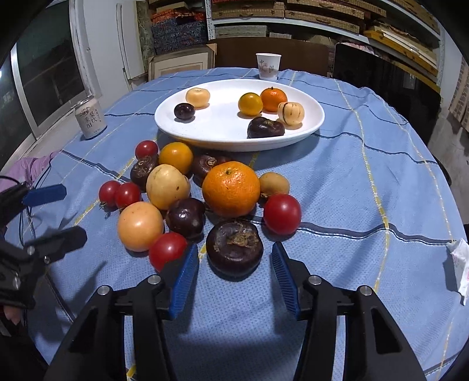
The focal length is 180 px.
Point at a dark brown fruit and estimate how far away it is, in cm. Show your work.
Pixel: (234, 248)
Opposite edges: (223, 221), (244, 275)
Apparent size = √((244 − 223)² + (275 − 221)²) = 58 px
Actual size ≈ 4.0 cm
Depth = focal length × actual size / apparent size = 180 × 4.0 / 58 = 12.4 cm
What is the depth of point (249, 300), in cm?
11.0
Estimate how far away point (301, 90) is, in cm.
38.3
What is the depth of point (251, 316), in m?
0.10
